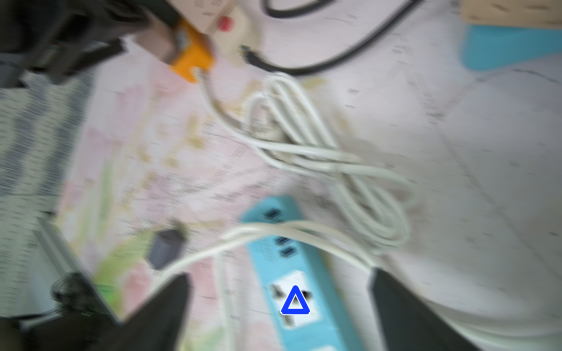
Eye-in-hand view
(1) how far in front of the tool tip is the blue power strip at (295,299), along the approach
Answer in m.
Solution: 0.037 m.
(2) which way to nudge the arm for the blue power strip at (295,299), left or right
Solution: Right.
